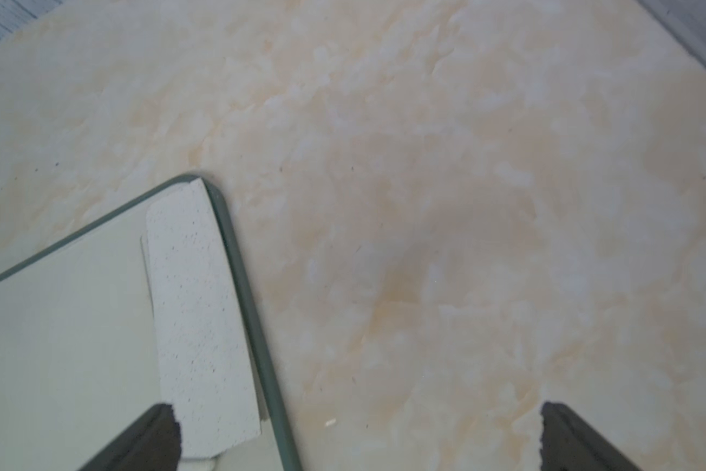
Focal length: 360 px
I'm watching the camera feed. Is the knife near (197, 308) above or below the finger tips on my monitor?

above

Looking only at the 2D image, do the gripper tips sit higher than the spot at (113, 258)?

no

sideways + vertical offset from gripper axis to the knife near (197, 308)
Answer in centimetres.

left 11.8cm / down 9.3cm

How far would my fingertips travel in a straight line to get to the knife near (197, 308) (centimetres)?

approximately 19.9cm

